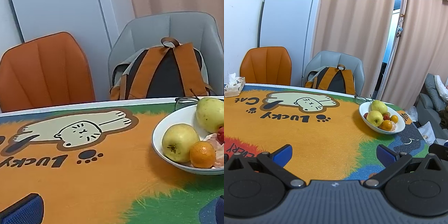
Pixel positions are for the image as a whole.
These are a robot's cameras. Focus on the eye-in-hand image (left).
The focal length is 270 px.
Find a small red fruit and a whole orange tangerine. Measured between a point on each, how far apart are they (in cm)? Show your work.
Small red fruit: pixel (223, 134), depth ≈ 43.0 cm
Whole orange tangerine: pixel (201, 154), depth ≈ 36.6 cm
Difference in the image plane ≈ 6.3 cm
Depth difference = 43.0 − 36.6 = 6.4 cm
Distance = √(difference in the image plane² + depth difference²) = √(6.3² + 6.4²) = 9.0 cm
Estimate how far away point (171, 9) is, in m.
1.52
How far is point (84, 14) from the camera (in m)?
1.20
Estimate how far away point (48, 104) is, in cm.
131.4
